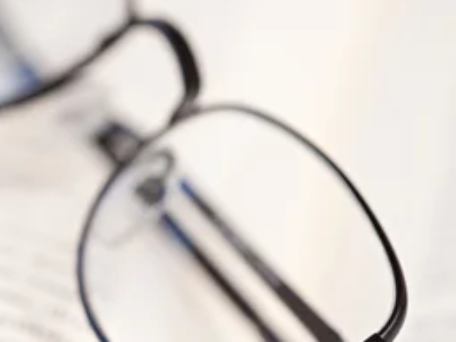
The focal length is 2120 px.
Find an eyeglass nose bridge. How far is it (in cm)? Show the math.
Position in the image: (180, 59)
Edges: (158, 18), (194, 103)
Size in the image = sqrt((194 - 158)^2 + (103 - 18)^2) = 92 px
Actual size ≈ 1.5 cm
Depth = focal length * actual size / size in the image = 2120 * 1.5 / 92 = 34.6 cm
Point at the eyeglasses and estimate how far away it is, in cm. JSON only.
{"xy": [176, 215], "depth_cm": 33.9}
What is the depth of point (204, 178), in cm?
34.6
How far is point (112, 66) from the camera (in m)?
0.38
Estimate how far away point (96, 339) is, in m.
0.31
